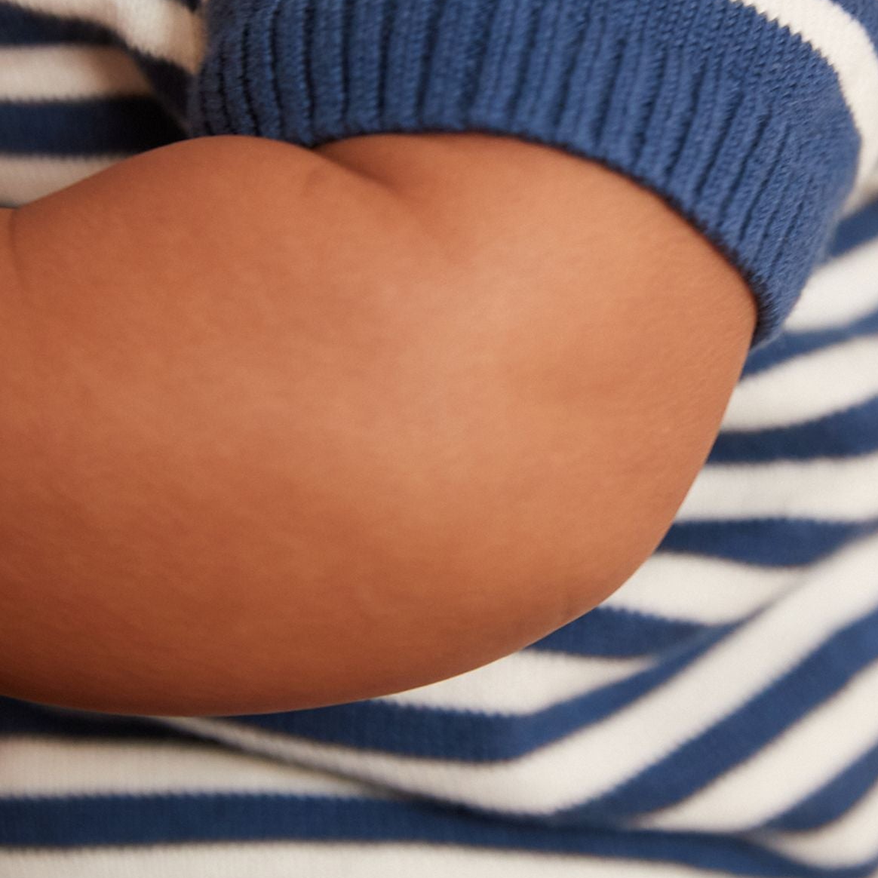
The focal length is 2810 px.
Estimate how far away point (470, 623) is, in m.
0.330
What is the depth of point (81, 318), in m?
0.322
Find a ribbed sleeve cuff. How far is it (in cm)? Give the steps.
Position in the image: (542, 96)
Edge pixels: (231, 23), (847, 182)
Size in the image = √((847 - 231)² + (182 - 23)²) = 636 px
True size ≈ 7.3 cm
Distance = focal length × true size / size in the image = 2810 × 7.3 / 636 = 32.3 cm
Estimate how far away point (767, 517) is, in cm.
40.9
